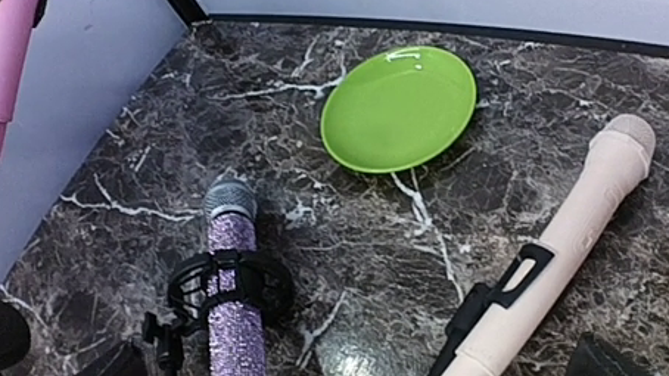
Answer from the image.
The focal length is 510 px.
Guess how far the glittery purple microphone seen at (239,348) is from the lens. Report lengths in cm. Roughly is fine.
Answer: 30cm
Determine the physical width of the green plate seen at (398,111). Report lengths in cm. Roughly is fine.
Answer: 15cm
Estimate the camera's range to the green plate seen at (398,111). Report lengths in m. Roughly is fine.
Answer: 0.47m
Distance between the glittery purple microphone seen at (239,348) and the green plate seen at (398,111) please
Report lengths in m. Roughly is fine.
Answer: 0.26m
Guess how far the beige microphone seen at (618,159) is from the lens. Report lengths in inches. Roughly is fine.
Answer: 12in
